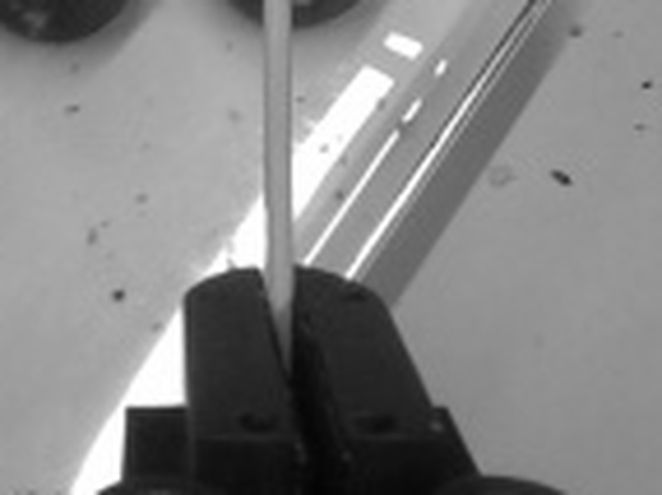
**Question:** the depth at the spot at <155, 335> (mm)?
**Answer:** 147 millimeters

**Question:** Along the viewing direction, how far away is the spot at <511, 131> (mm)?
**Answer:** 172 millimeters

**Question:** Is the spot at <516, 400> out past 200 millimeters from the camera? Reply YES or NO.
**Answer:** NO

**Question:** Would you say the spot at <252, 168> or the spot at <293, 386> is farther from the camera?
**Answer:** the spot at <252, 168>

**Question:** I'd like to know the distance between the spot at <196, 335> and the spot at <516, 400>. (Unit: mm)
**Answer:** 75 millimeters

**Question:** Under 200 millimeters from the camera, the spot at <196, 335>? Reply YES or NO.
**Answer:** YES

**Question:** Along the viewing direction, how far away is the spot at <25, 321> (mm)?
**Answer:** 145 millimeters

